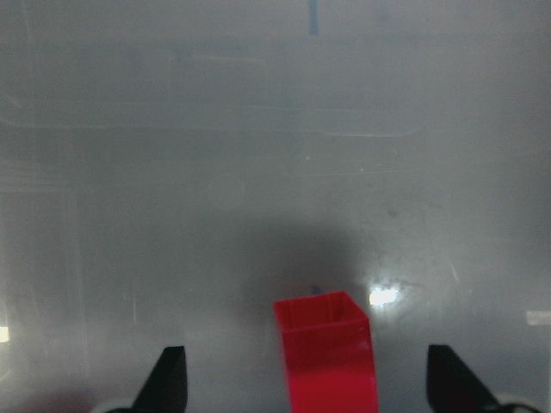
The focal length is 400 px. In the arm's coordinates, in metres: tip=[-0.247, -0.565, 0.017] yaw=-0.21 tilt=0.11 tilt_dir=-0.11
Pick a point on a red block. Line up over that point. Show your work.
Red block: at (326, 357)
Spot straight below the gripper: (308, 350)
Gap right in the picture ≈ 0.001 m
Gap up in the picture ≈ 0.008 m
Picture right, in the arm's axes = (cos(yaw), sin(yaw)) = (cos(-0.21), sin(-0.21)) = (0.978, -0.208)
Picture up, in the arm's axes = (-sin(yaw), cos(yaw)) = (0.208, 0.978)
Move = gap right · picture right + gap up · picture up = 0.001 · (0.978, -0.208) + 0.008 · (0.208, 0.978) = (0.003, 0.008) m
Goal = tip + move = (-0.247, -0.565) + (0.003, 0.008) = (-0.244, -0.557) m
Length of the move = √(0.003² + 0.008²) = 0.009 m
Lined up before moving (within 0.02 m)? 0.009 < 0.02, so yes
